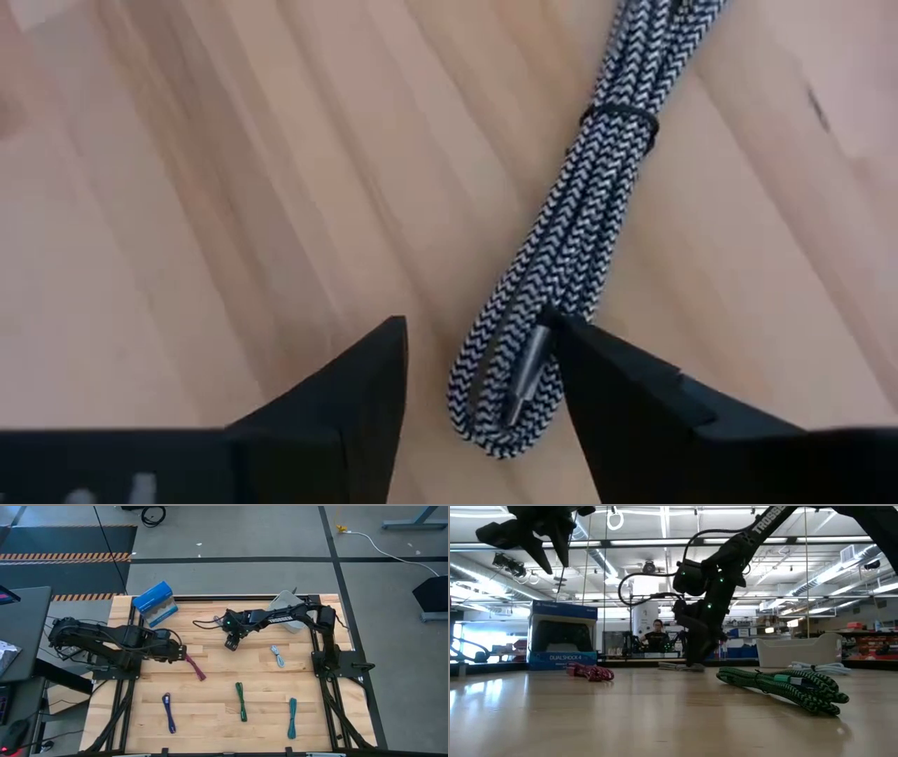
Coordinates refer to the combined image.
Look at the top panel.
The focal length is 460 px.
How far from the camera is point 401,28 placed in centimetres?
13.2

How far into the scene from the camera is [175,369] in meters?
0.128

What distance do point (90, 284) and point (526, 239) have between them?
0.126 metres

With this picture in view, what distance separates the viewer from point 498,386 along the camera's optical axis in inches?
4.46

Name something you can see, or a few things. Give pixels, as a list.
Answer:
- grey braided USB-C cable [590,210]

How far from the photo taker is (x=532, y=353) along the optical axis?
4.45 inches

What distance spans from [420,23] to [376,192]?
5.2 centimetres

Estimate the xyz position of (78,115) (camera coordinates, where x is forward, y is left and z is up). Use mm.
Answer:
(135, 109, 42)

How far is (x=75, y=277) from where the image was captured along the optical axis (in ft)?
0.430

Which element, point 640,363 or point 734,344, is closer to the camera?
point 640,363

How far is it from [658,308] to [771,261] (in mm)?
34

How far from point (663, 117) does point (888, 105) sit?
61mm

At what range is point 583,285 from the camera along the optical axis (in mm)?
116

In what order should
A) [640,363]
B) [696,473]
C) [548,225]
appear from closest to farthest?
[696,473] → [640,363] → [548,225]

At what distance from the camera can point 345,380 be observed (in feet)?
0.232

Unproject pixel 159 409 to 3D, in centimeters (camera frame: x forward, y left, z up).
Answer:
(12.7, 8.1, -4.4)

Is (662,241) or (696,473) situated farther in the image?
(662,241)

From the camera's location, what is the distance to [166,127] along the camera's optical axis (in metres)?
0.133
